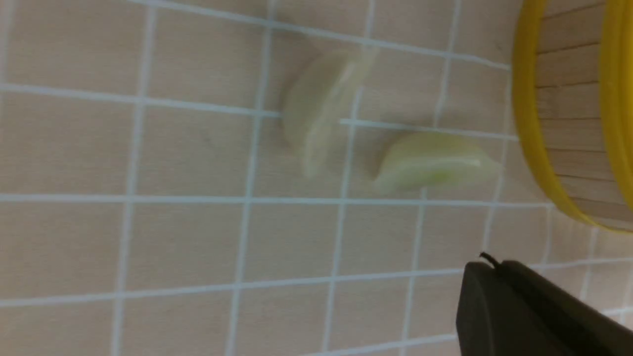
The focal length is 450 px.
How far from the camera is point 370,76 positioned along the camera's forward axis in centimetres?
22.8

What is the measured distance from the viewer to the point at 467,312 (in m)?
0.110

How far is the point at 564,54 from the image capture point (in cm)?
22.2

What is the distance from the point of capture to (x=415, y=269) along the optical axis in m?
0.253

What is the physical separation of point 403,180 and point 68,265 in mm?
162

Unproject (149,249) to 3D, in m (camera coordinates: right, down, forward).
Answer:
(-0.074, 0.029, 0.194)

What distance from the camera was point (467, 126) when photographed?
10.07 inches

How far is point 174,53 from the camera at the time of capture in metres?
0.190

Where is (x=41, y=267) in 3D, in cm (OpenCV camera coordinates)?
(-11.0, 3.3, 17.8)

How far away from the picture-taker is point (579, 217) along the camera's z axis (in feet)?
0.843

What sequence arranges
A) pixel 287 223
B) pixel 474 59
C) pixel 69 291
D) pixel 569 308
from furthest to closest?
1. pixel 474 59
2. pixel 287 223
3. pixel 69 291
4. pixel 569 308

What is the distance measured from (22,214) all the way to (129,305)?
0.056 m

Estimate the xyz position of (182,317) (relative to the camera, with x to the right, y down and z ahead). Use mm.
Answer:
(-62, 61, 203)

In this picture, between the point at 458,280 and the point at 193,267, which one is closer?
the point at 193,267

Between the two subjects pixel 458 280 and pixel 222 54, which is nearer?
pixel 222 54

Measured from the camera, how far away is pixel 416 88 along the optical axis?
239 millimetres

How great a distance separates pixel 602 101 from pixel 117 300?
23.3 cm

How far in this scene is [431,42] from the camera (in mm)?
240

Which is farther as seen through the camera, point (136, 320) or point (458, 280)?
point (458, 280)

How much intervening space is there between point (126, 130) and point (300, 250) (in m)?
0.098

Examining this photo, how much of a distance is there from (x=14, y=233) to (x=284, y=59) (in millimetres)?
133

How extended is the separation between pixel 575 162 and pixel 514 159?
4.4 centimetres

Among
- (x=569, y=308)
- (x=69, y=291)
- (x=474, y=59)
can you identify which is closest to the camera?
(x=569, y=308)
